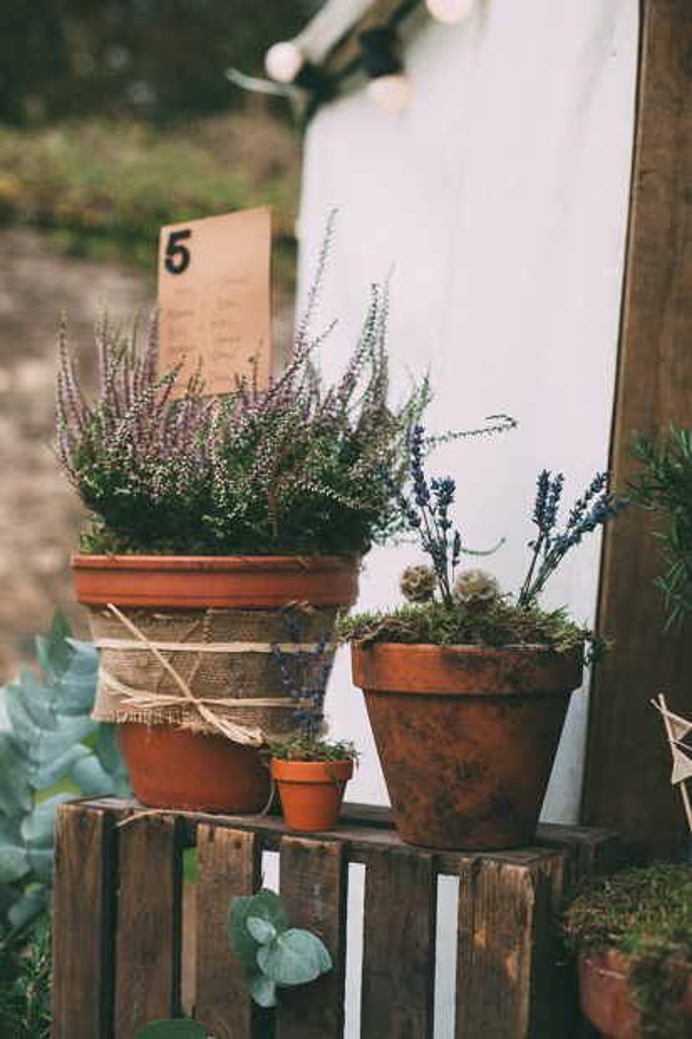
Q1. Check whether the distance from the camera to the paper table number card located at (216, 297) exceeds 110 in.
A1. no

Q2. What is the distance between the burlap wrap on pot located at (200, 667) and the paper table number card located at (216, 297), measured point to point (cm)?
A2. About 32.3 cm, straight-line.

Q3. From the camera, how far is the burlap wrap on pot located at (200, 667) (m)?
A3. 1.068 m or so.

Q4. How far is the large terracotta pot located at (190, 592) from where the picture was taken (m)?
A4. Roughly 1.065 m from the viewpoint.

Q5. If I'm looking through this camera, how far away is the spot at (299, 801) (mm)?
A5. I'd estimate 1027 mm.

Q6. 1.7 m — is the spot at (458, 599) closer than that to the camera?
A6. yes

